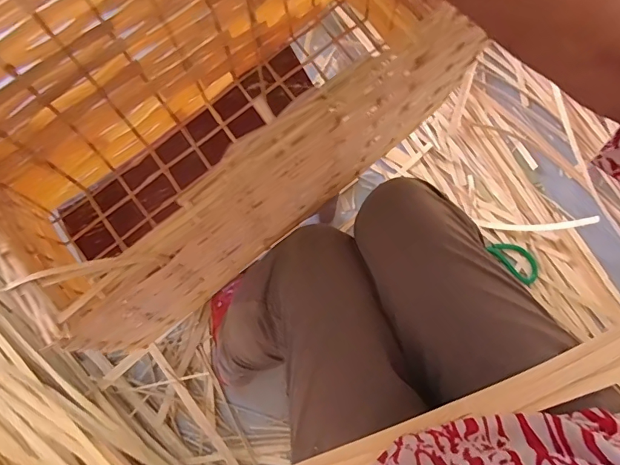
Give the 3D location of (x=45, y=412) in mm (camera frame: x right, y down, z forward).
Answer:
(-452, 307, 770)

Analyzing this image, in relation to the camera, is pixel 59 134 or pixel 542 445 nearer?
pixel 542 445

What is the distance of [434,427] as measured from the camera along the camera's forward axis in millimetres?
363

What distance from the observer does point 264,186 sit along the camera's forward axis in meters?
0.34

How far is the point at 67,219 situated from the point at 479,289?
0.43 m

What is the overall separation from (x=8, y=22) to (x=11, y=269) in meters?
0.16

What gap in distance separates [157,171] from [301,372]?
27.1cm

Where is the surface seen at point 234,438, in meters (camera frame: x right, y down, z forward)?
(-0.136, 0.367, 0.806)

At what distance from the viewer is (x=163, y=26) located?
39.9 cm

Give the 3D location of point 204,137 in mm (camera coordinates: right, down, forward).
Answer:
(-120, -108, 514)

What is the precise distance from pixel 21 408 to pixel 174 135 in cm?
58.7

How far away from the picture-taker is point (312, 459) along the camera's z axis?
39.1 centimetres

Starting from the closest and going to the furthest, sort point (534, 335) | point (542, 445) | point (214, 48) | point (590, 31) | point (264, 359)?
point (590, 31), point (542, 445), point (534, 335), point (214, 48), point (264, 359)

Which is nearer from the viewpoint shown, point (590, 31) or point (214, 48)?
point (590, 31)

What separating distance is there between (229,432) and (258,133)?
2.199 ft

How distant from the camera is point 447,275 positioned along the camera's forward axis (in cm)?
38.7

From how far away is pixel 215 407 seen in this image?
81.5 centimetres

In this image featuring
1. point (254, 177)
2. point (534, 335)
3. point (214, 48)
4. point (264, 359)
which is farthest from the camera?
point (264, 359)

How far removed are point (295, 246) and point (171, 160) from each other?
183 mm

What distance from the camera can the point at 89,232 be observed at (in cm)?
49.5

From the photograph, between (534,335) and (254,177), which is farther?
(534,335)

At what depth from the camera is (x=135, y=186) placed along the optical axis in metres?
0.51

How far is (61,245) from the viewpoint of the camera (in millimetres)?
477
